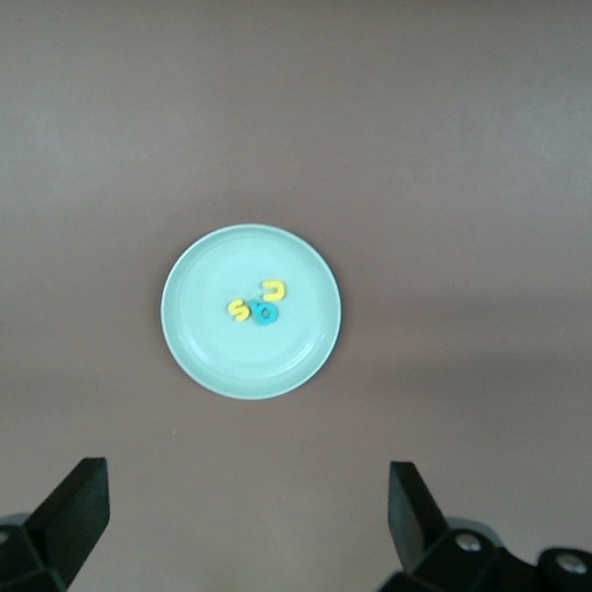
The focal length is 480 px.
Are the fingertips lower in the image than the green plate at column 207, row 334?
Yes.
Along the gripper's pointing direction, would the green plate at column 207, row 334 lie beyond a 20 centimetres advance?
Yes.
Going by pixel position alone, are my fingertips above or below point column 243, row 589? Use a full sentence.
In the image, the fingertips are above point column 243, row 589.
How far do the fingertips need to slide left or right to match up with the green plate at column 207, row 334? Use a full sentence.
The horizontal offset in the image from the tool tip to the green plate at column 207, row 334 is 7.4 centimetres left.
